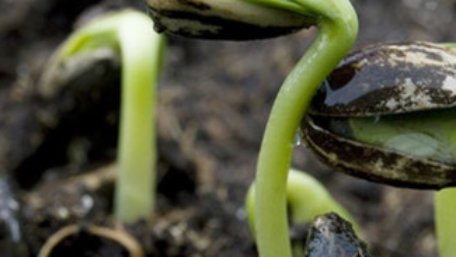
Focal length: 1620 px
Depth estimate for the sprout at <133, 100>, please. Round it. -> about 5 inches
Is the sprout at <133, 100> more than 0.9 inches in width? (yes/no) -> no
